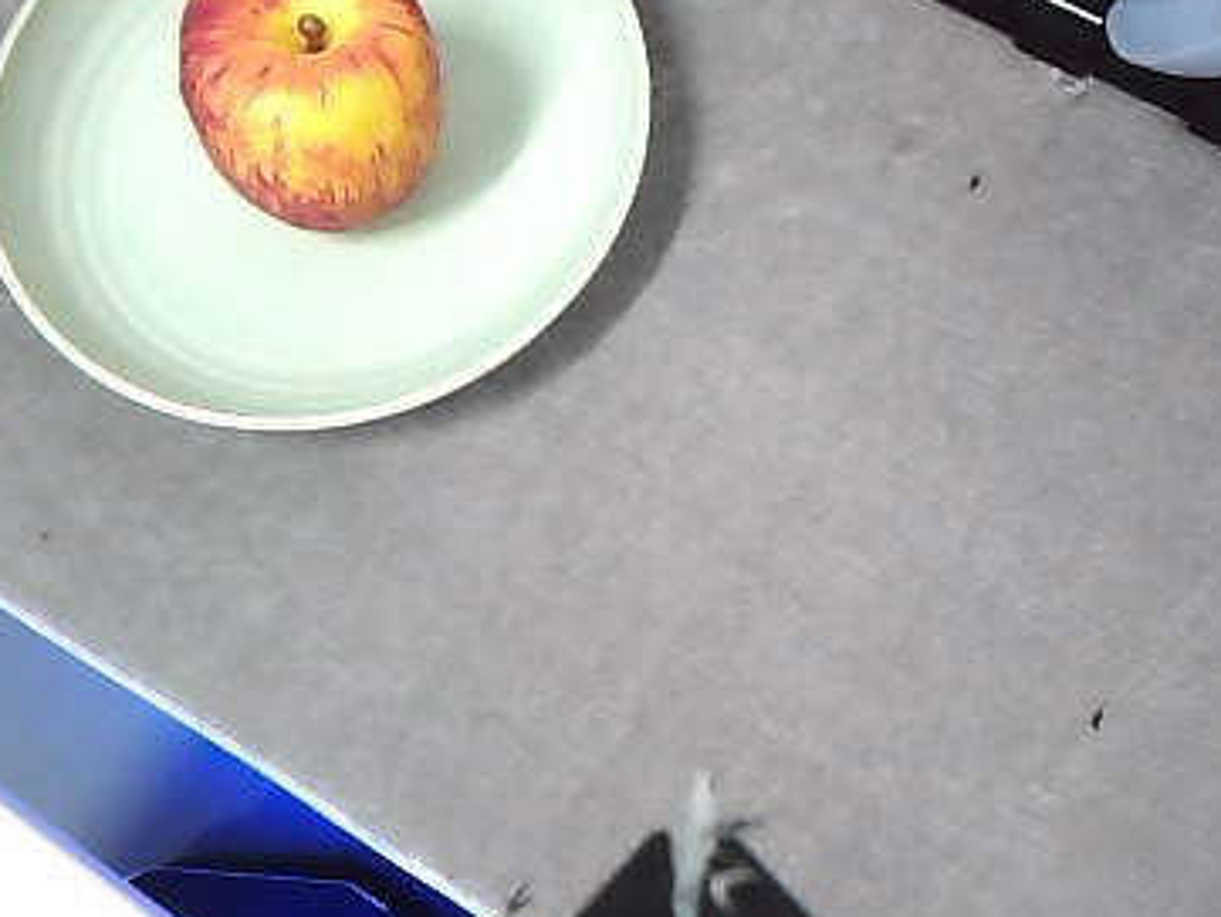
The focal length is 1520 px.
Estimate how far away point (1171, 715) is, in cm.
40.8
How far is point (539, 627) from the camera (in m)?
0.426
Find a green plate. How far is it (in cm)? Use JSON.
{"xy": [221, 312], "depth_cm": 45.2}
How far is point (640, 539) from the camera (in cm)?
43.1
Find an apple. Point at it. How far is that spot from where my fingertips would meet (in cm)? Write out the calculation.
Where the fingertips would meet: at (695, 871), depth ~ 13.4 cm
Apple: at (312, 89), depth ~ 39.9 cm
Ahead = object depth - fingertip depth = 39.9 - 13.4 = 26.5 cm
Right of the fingertips ~ -10.0 cm
Down from the fingertips ~ -15.3 cm
Straight-line distance = sqrt(ahead**2 + right**2 + down**2) = sqrt(26.5**2 + (-10.0)**2 + (-15.3)**2) = 32.2 cm
